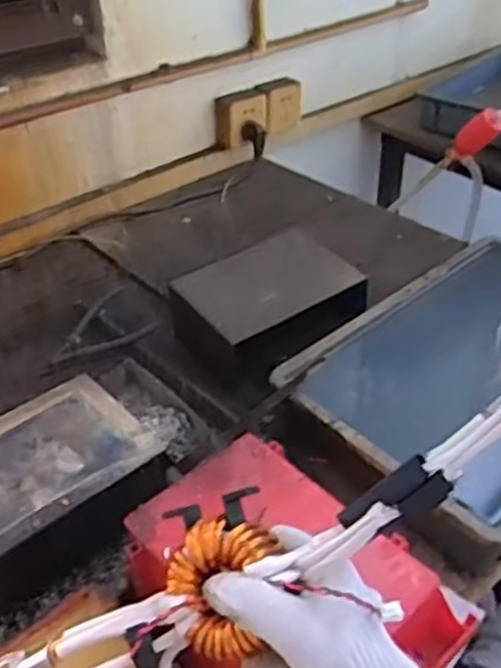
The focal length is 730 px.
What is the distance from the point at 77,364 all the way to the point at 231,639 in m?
0.504

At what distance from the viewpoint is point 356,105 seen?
1609mm

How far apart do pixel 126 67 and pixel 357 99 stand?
26.34 inches

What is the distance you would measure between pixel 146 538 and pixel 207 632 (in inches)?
5.05

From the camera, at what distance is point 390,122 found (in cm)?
154.8

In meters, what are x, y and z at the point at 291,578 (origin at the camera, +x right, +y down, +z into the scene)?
(0.025, 0.143, 0.438)

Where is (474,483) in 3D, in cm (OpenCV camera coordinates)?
(21.5, 14.3, 69.4)

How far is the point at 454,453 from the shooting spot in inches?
15.61

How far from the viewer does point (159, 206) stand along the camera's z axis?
4.061 ft

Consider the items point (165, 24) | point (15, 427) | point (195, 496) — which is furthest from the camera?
point (165, 24)

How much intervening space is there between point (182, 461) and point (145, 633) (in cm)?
24.1

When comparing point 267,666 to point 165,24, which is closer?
point 267,666

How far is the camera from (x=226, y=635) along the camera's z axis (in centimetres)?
44.2

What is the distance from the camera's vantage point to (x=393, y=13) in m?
1.518

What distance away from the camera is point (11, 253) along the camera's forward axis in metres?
1.137

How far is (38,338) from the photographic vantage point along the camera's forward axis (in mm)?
940

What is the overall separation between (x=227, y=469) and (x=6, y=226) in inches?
26.76

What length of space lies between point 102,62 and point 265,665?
93.2cm

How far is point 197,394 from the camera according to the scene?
2.730ft

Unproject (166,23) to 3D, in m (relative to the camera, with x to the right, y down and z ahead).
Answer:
(-0.131, -0.493, 1.139)

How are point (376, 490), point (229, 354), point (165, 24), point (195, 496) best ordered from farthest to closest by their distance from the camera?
1. point (165, 24)
2. point (229, 354)
3. point (195, 496)
4. point (376, 490)

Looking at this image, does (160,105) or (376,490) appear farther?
(160,105)
